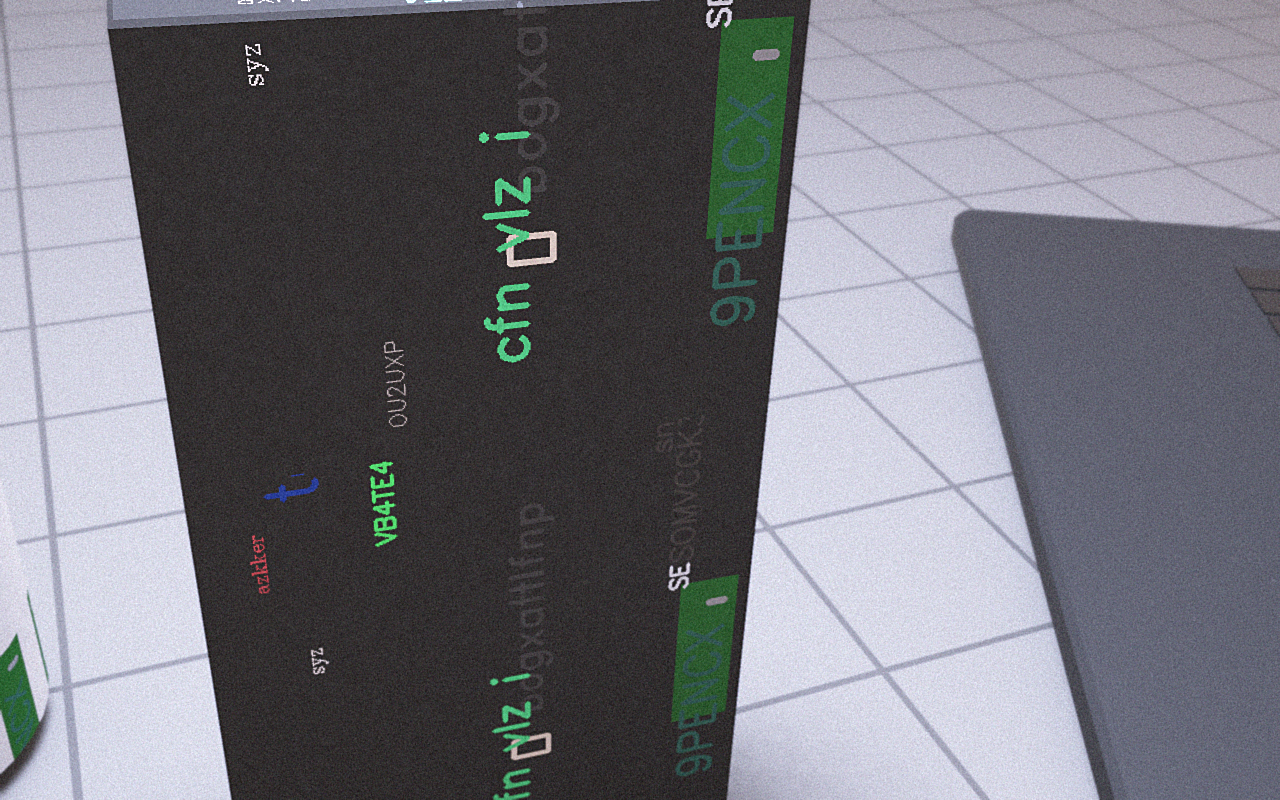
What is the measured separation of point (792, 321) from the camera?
47.7 cm

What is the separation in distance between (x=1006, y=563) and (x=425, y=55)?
243mm

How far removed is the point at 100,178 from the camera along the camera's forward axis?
1.824 ft

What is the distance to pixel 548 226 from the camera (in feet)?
0.64

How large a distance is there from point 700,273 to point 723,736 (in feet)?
0.33

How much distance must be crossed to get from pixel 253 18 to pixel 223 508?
0.07m

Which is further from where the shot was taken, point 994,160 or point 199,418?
point 994,160

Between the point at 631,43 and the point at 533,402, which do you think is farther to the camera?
the point at 533,402

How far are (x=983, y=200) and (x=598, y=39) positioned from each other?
41.9cm

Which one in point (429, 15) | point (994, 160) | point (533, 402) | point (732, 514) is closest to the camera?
point (429, 15)

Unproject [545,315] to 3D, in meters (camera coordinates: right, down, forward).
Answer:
(-0.014, -0.012, 0.203)

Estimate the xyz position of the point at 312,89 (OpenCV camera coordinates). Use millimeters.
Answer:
(-41, -39, 175)

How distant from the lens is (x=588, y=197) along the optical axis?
0.20 meters

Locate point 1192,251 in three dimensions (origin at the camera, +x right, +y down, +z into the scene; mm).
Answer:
(203, -54, 511)

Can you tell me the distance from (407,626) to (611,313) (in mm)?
62

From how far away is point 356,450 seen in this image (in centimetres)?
20.4

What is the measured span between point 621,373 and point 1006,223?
349 millimetres

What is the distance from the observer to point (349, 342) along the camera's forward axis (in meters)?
0.20

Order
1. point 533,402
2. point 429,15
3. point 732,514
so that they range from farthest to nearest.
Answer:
point 732,514 > point 533,402 > point 429,15

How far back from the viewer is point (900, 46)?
29.51 inches

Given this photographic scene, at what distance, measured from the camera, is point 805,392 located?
0.44m

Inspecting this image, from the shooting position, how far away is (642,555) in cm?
23.3
